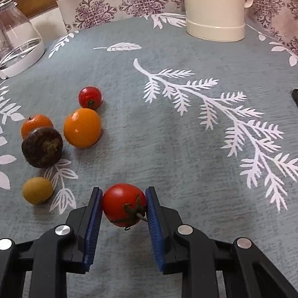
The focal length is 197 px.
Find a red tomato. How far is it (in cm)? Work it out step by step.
Position in the image: (124, 204)
Endpoints: (108, 220), (139, 188)
Span in pixels = √((139 − 108)² + (220 − 188)²) = 45 px
Actual span ≈ 2.7 cm
Distance = focal length × actual span / span in pixels = 197 × 2.7 / 45 = 11.8 cm
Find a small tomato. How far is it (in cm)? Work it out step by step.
Position in the image: (89, 97)
Endpoints: (78, 98), (102, 98)
Span in pixels = 102 − 78 = 24 px
Actual span ≈ 3.0 cm
Distance = focal length × actual span / span in pixels = 197 × 3.0 / 24 = 24.6 cm
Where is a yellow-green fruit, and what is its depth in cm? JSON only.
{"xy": [37, 190], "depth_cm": 15.7}
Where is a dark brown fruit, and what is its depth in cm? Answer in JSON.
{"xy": [42, 147], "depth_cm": 17.8}
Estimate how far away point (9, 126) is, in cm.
26.8
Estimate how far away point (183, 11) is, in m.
0.423
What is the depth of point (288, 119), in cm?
15.6
